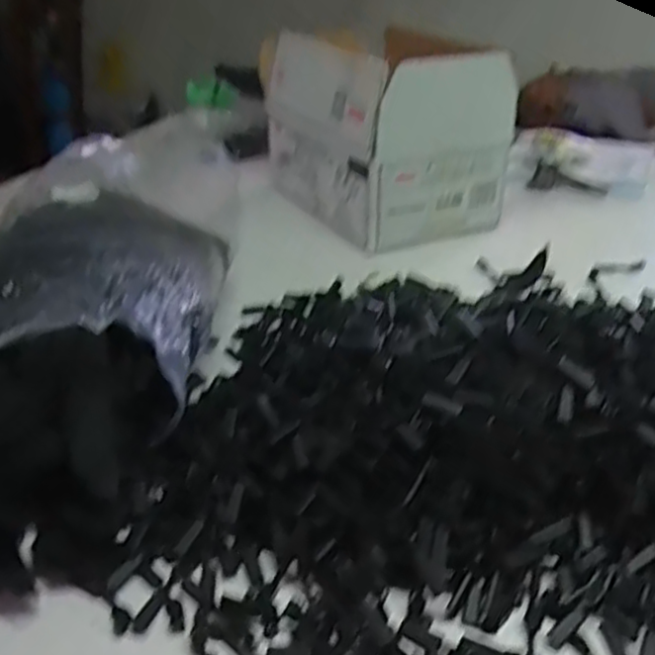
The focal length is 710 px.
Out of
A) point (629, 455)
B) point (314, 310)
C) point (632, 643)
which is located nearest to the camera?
point (632, 643)

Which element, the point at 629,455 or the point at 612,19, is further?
the point at 612,19

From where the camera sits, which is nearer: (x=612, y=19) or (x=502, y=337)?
(x=502, y=337)

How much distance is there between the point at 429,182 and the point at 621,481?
44.9 cm

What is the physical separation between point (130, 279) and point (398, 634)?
0.28 meters

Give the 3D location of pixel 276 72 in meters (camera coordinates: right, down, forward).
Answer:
(-0.065, -0.325, 0.907)

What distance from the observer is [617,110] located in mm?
1958

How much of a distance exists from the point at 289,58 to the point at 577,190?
1.404 feet

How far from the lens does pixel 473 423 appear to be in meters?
0.40

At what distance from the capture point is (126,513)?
16.56 inches

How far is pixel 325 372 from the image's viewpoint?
0.43 m

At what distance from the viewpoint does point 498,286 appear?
738 millimetres

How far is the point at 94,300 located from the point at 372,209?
38.1 cm

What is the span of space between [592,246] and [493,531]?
0.68 meters

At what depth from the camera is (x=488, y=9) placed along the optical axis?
7.453 ft

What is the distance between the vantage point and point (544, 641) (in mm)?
368

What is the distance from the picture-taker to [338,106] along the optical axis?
774mm

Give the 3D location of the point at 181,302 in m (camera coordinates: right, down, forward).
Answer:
(-0.099, -0.017, 0.482)

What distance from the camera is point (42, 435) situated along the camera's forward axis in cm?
44.2

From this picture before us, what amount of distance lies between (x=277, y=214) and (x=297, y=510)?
0.47 meters

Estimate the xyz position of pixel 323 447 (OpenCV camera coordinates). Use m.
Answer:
(-0.003, 0.068, 0.404)

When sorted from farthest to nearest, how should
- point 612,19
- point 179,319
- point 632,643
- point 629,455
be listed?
point 612,19
point 179,319
point 629,455
point 632,643

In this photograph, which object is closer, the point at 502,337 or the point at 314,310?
the point at 502,337
